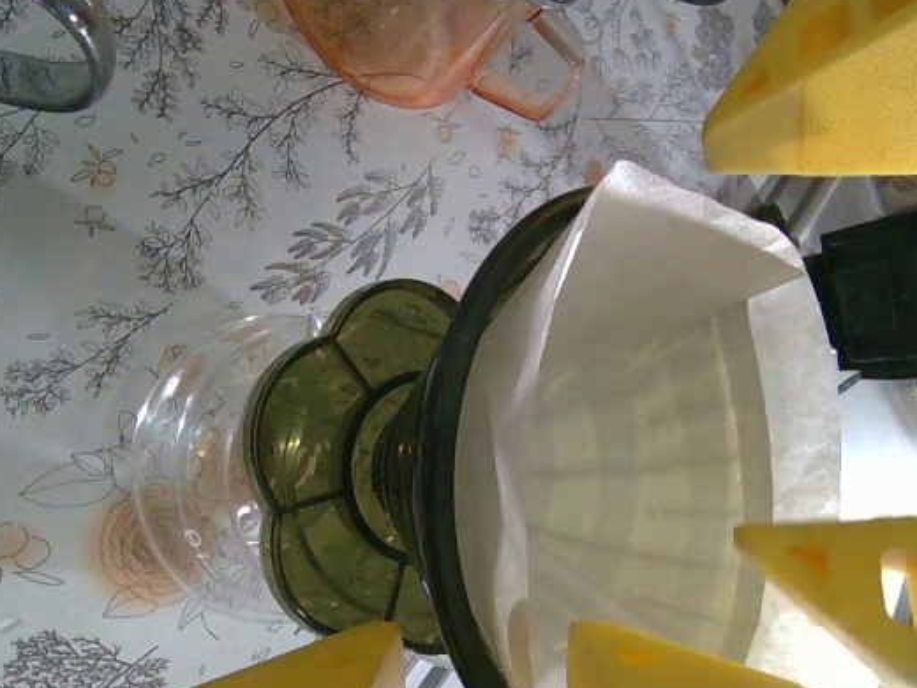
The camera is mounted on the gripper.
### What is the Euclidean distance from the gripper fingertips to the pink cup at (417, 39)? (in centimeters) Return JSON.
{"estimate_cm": 29.0}

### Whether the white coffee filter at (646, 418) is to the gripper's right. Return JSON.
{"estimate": true}

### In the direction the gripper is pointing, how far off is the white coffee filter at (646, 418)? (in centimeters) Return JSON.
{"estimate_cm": 7.2}

